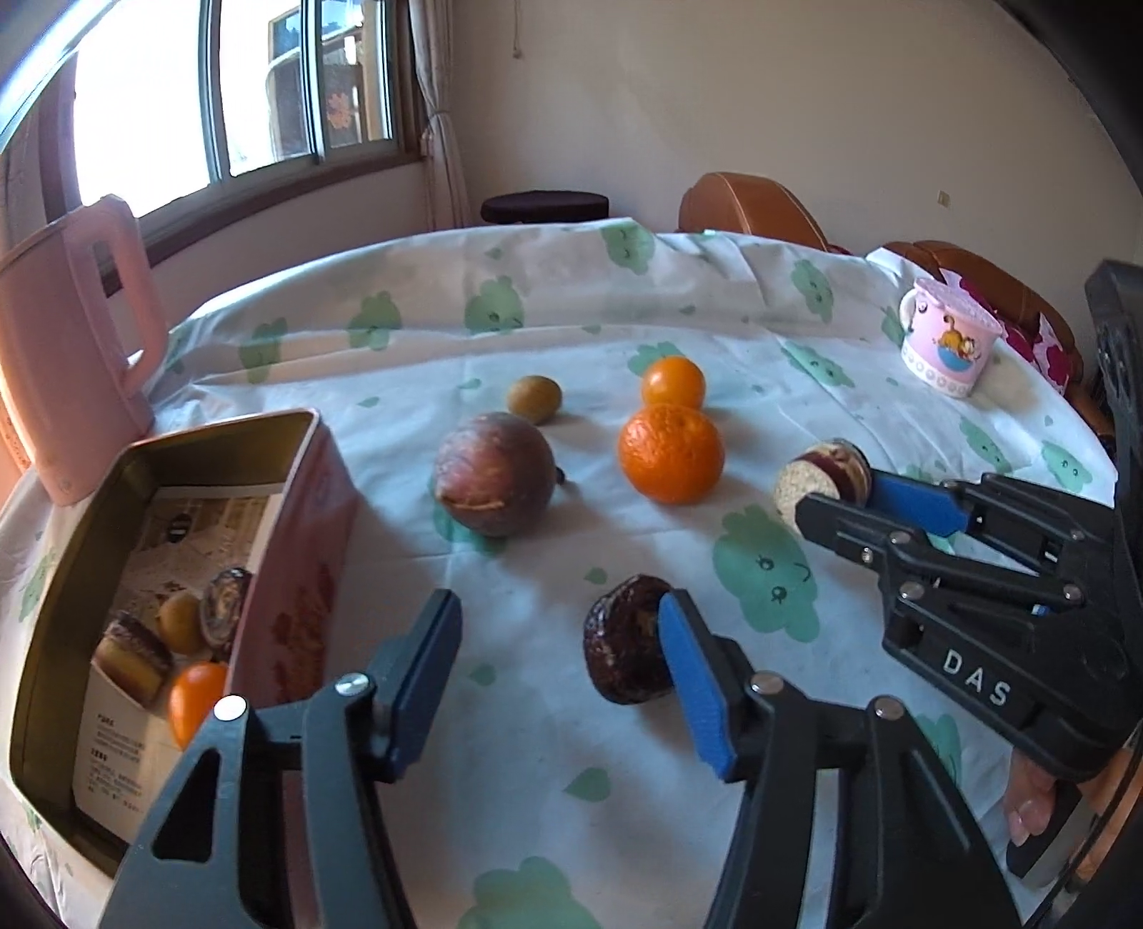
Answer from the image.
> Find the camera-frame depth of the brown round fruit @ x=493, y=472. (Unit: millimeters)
149 millimeters
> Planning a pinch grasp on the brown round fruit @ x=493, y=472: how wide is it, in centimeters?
4.5 centimeters
